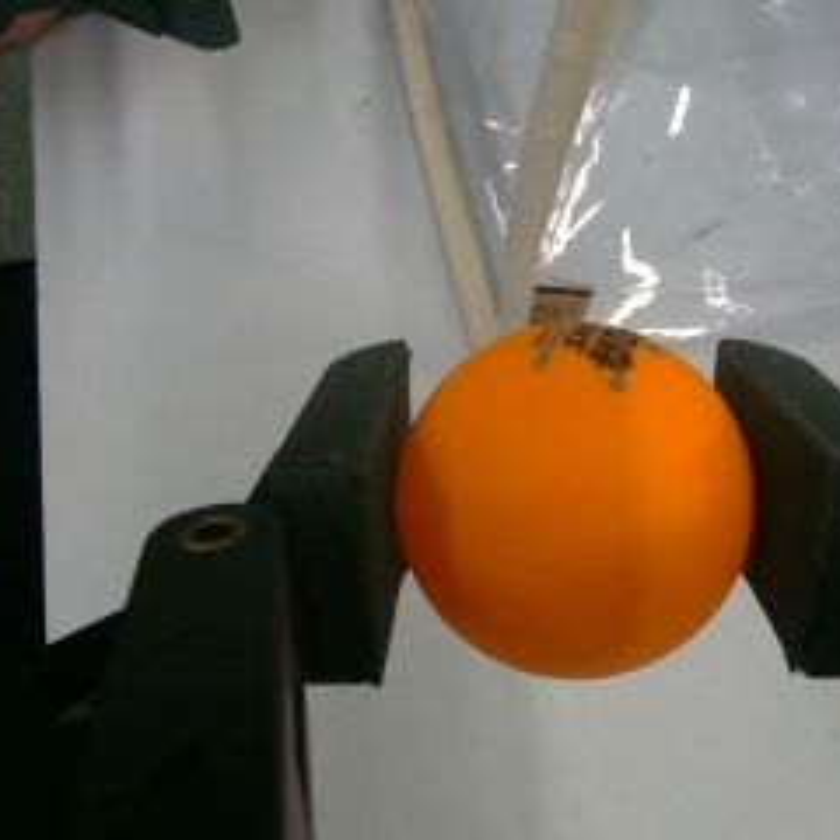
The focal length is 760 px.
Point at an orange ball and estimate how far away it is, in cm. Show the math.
Pixel: (579, 498)
Edges: (450, 375), (700, 625)
Size in the image = √((700 - 450)² + (625 - 375)²) = 354 px
Physical size ≈ 4.1 cm
Distance from the camera = focal length × physical size / size in the image = 760 × 4.1 / 354 = 8.8 cm
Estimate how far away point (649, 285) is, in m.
0.271
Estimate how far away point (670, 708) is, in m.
0.239
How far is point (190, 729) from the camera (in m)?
0.051
